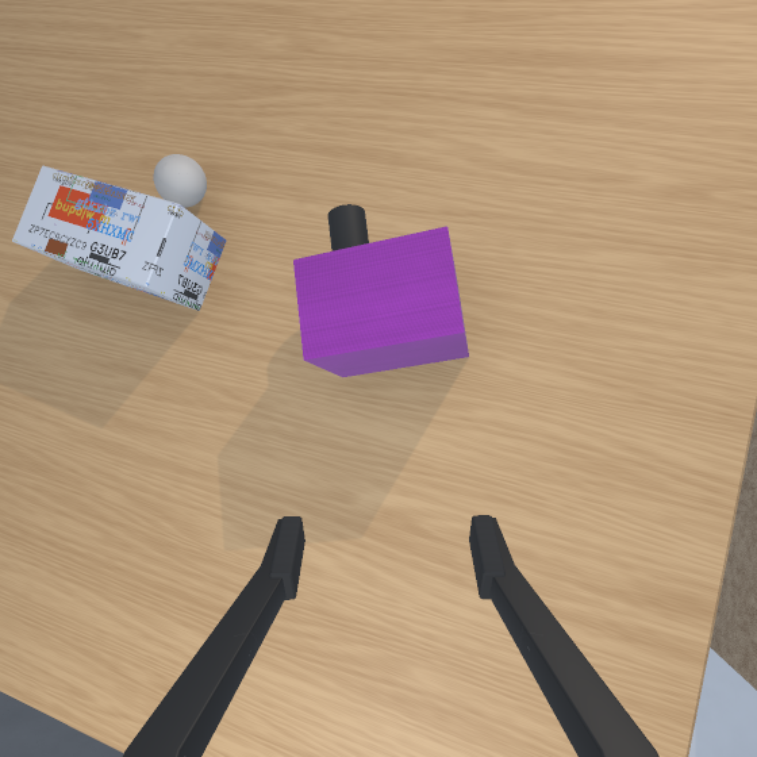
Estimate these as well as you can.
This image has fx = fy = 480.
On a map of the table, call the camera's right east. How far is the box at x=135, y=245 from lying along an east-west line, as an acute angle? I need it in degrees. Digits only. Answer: 20
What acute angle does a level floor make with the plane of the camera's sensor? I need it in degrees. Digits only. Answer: 15
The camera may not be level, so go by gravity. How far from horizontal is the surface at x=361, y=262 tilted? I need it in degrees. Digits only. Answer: 0
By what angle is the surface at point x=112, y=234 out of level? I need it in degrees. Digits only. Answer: 0
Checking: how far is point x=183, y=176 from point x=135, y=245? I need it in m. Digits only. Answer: 0.060
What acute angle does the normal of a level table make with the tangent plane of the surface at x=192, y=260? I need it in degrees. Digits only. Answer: 0
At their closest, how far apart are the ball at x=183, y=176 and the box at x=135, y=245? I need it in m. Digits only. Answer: 0.009
